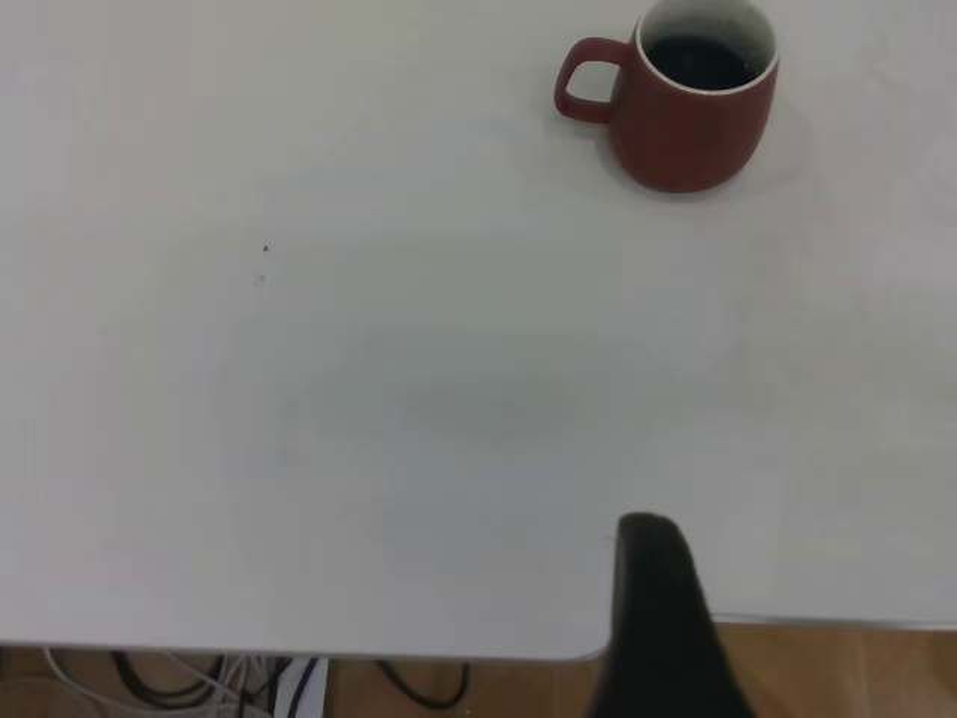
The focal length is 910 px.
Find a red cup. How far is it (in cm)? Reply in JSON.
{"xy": [690, 99], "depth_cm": 49.4}
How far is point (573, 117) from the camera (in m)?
0.59
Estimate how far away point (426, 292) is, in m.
0.54
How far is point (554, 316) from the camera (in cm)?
53.4
